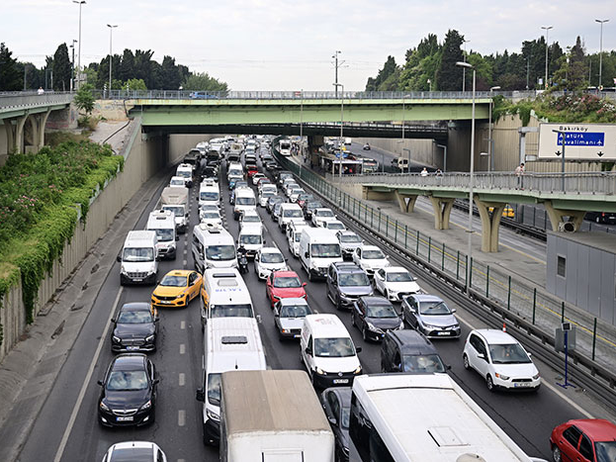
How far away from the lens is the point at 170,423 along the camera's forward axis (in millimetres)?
20693

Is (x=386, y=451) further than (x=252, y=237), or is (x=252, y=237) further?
(x=252, y=237)

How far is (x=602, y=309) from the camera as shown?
32.1m

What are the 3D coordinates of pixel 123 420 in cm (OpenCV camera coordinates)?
(-471, 483, 1993)

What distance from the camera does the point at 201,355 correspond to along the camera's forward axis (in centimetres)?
2683

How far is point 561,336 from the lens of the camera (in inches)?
973

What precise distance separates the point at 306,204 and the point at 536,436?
42907 millimetres

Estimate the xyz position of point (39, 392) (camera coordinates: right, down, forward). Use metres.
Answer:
(-7.99, 4.79, 23.28)

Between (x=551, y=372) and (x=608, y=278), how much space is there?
819 cm

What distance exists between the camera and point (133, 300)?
112 ft

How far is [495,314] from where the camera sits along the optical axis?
30927 mm

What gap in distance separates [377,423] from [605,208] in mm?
25029

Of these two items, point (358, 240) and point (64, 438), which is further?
point (358, 240)

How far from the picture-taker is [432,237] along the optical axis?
174 feet

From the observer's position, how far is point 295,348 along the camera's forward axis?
27.6 metres

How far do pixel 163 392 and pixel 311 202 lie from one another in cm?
3965

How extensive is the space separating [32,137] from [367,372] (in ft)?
162

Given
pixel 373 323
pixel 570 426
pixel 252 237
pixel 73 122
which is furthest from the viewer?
pixel 73 122

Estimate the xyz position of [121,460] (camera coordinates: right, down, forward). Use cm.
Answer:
(-374, 460, 1569)

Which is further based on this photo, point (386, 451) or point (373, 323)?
point (373, 323)

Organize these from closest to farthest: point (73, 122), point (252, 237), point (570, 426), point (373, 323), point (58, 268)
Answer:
point (570, 426) → point (373, 323) → point (58, 268) → point (252, 237) → point (73, 122)

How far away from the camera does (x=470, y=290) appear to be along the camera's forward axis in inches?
1335

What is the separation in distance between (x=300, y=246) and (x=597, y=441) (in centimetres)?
2693
